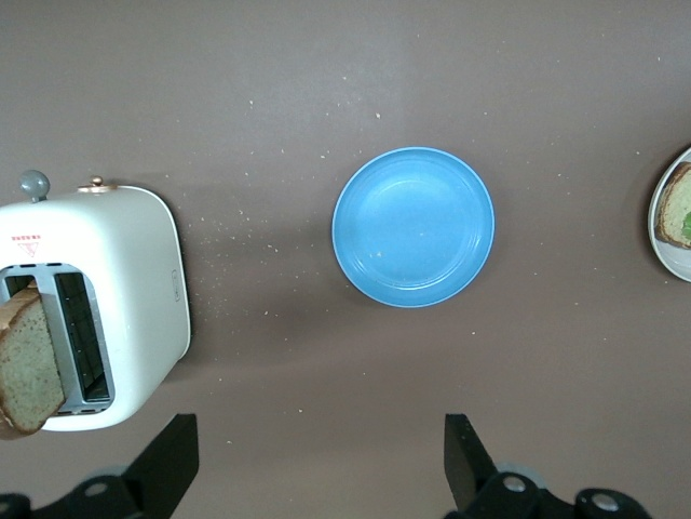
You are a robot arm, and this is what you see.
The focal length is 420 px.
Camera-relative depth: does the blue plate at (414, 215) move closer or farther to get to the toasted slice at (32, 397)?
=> Closer
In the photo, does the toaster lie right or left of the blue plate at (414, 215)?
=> Left
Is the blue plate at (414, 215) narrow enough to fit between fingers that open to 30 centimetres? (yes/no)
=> Yes
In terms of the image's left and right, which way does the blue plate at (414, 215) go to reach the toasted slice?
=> Left
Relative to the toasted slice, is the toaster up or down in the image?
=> Up
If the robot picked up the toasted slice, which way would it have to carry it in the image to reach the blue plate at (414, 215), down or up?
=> Up
